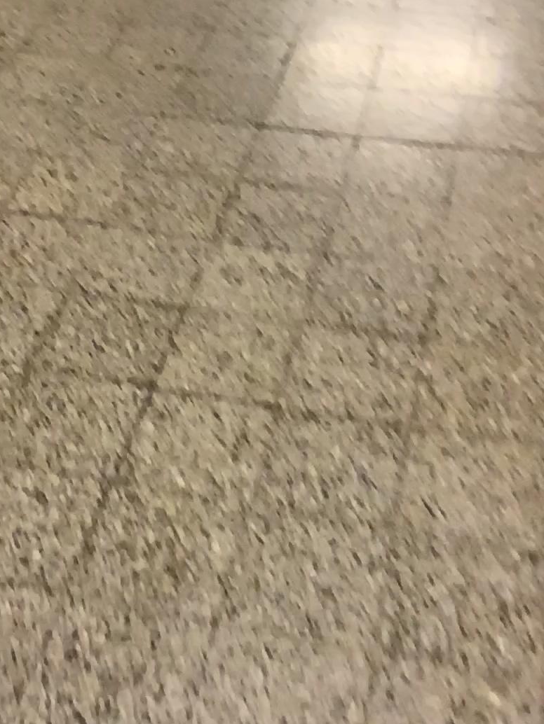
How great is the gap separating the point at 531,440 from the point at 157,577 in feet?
1.94

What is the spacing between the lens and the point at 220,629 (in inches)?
54.4

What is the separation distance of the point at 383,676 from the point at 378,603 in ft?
0.36

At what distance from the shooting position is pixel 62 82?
2452 mm

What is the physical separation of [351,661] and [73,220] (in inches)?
41.3

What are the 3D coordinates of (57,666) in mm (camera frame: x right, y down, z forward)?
(-260, 369, 1331)

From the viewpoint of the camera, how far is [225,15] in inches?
107

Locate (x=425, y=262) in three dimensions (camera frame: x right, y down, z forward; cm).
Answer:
(27, -17, 198)

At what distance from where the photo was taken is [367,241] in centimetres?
203

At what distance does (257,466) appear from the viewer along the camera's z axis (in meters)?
1.60

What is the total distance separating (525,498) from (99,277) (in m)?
0.82

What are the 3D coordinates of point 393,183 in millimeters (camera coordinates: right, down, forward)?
(234, -343, 2174)

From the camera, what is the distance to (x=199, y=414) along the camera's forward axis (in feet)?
5.49

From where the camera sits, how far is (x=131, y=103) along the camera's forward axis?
7.83ft

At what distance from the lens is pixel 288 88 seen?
8.06 feet

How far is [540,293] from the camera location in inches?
75.5
